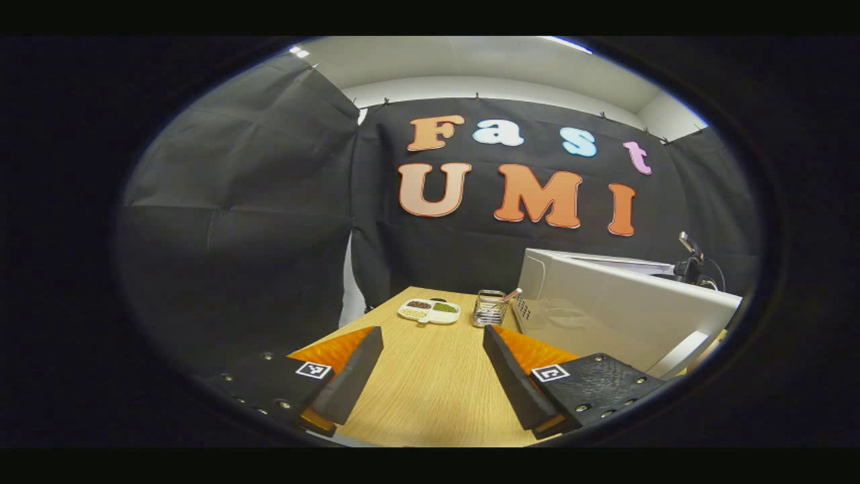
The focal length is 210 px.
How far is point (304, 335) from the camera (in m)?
0.743
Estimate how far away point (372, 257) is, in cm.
105.6
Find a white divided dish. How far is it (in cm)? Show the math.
Location: (434, 316)
Edge pixels: (398, 309), (460, 314)
Span in pixels = √((460 - 398)² + (314 - 309)²) = 62 px
True span ≈ 18.6 cm
Depth = focal length × true span / span in pixels = 210 × 18.6 / 62 = 63.0 cm
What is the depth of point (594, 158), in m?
0.709
